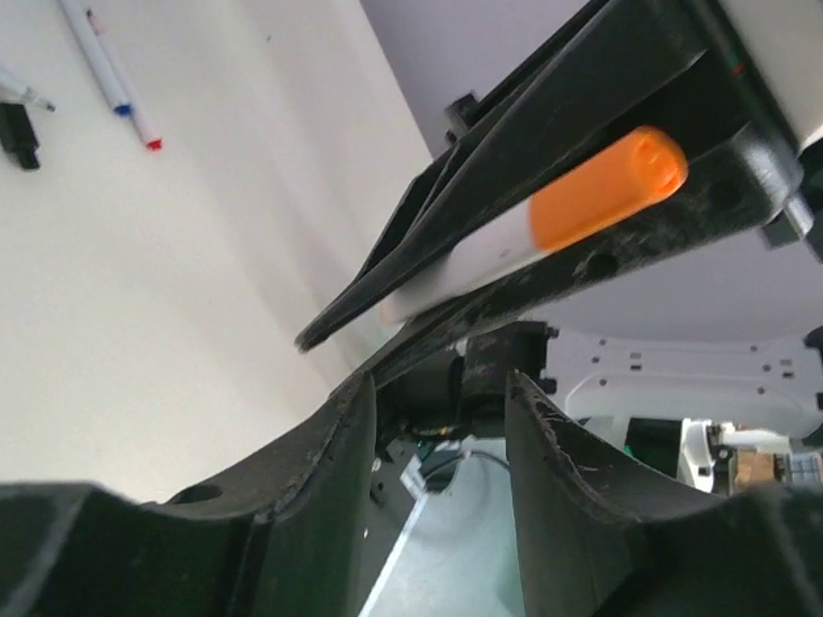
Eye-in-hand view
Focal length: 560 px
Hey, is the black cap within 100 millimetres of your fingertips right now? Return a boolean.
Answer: False
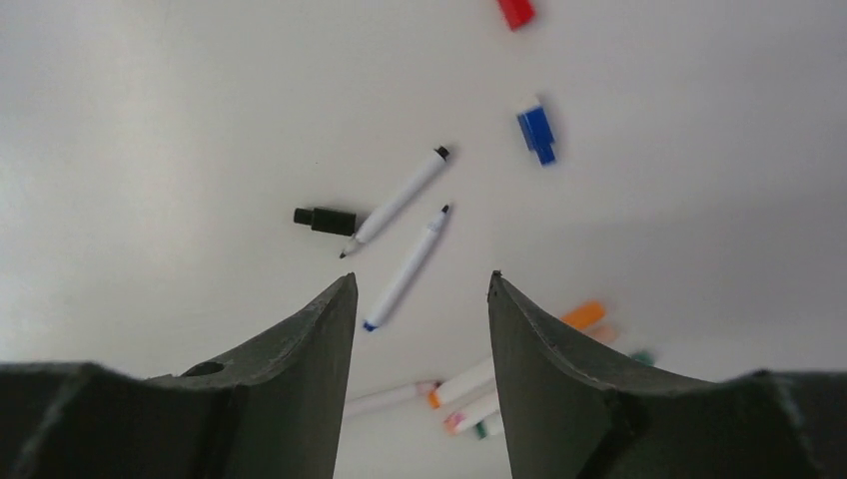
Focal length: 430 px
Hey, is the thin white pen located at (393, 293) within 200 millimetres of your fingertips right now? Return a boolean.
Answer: True
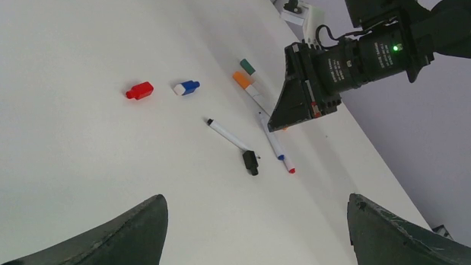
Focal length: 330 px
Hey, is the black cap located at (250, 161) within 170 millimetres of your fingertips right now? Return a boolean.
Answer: False
